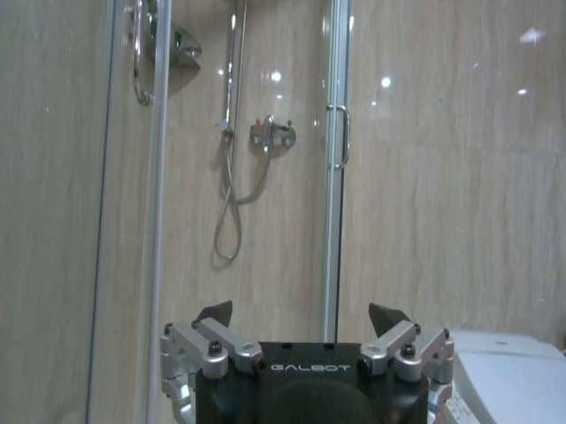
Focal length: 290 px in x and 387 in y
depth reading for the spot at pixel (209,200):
1.34 m
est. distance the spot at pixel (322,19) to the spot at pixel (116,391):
1.49 m
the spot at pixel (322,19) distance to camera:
1.34 m
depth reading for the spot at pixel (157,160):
0.57 m
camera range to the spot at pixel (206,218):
1.33 m
